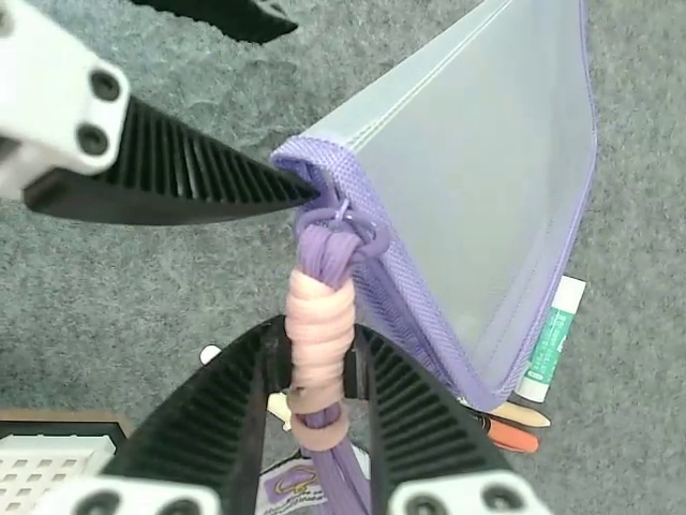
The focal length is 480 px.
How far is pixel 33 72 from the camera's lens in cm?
8.7

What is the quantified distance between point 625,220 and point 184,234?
0.883 ft

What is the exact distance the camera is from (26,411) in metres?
0.250

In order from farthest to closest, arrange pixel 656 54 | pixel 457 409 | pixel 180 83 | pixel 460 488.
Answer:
pixel 656 54
pixel 180 83
pixel 457 409
pixel 460 488

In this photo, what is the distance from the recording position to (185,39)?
243 mm

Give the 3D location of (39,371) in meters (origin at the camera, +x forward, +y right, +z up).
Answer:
(0.247, -0.160, -0.058)

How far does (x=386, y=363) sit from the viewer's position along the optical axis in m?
0.112

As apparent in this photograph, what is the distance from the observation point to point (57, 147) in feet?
0.296

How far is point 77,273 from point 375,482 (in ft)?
0.712

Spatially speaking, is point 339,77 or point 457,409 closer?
point 457,409

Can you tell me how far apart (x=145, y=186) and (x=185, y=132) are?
0.020 m

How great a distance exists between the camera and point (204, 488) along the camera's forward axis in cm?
7.7

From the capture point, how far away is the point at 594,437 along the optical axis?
32.5 centimetres

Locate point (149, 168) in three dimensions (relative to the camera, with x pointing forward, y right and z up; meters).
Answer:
(0.110, -0.046, 0.020)

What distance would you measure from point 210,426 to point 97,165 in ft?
0.185

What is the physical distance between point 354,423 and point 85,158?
0.231 metres

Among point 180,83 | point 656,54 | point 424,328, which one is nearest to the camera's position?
point 424,328

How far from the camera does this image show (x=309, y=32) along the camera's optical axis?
0.255m

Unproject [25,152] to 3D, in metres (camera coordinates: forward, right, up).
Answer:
(0.089, -0.060, 0.019)

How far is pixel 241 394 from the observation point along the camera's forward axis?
0.100 m

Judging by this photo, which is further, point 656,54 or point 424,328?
point 656,54

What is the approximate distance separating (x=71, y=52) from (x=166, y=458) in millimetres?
79

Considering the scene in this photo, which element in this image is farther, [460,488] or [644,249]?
[644,249]
